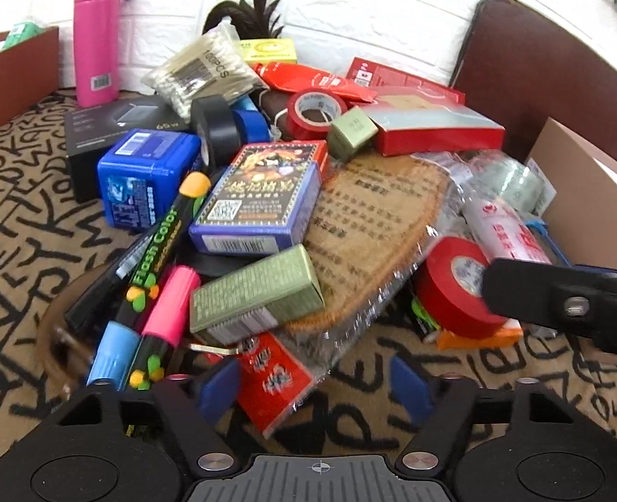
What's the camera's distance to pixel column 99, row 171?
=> The depth is 186 mm.
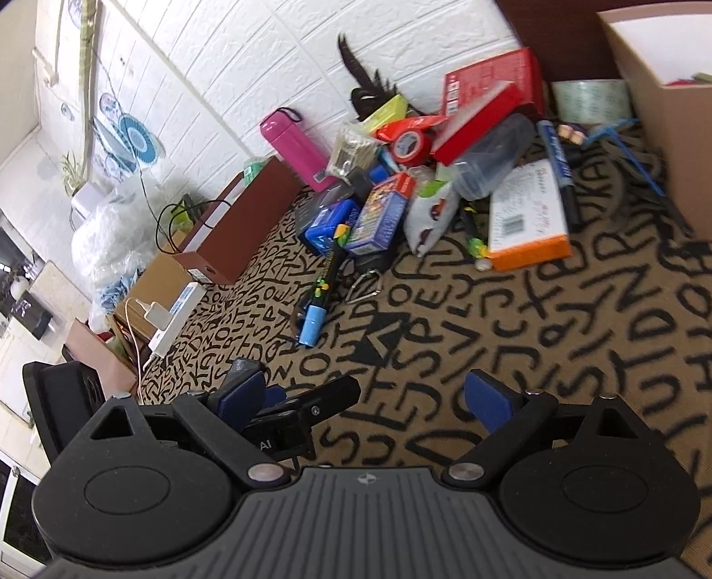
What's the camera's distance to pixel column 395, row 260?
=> The depth is 361 mm.
